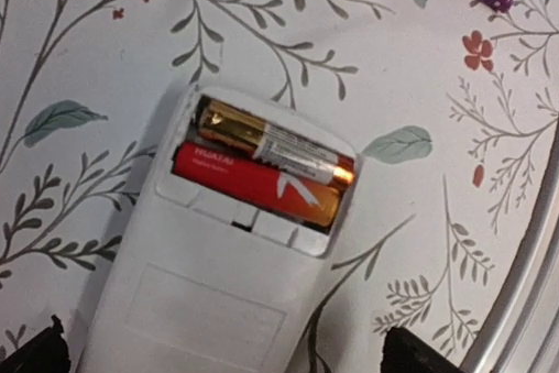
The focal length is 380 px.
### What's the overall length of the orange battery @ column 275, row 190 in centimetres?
4.4 cm end to end.

